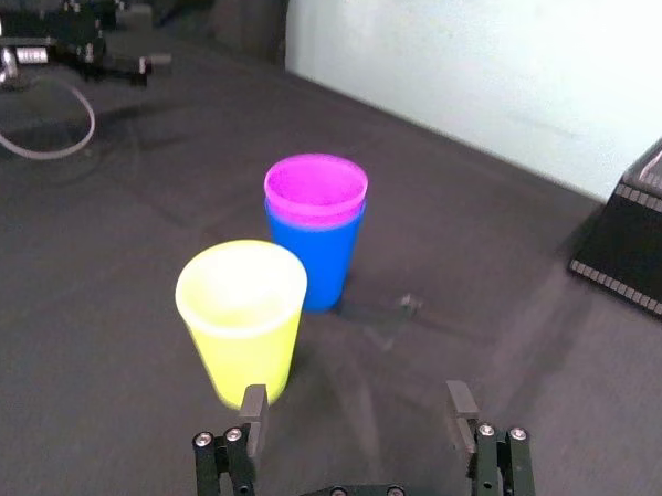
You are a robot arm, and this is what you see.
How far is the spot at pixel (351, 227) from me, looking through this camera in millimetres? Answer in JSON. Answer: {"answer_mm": 269}
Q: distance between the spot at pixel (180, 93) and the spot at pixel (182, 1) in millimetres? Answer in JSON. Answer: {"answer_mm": 376}
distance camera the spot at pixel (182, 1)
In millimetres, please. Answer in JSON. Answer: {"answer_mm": 856}
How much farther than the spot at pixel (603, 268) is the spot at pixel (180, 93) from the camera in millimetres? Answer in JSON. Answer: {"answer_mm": 265}
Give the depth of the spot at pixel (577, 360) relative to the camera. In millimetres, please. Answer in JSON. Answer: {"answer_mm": 297}
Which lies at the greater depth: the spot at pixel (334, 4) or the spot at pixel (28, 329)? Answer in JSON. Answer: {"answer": "spot at pixel (334, 4)"}
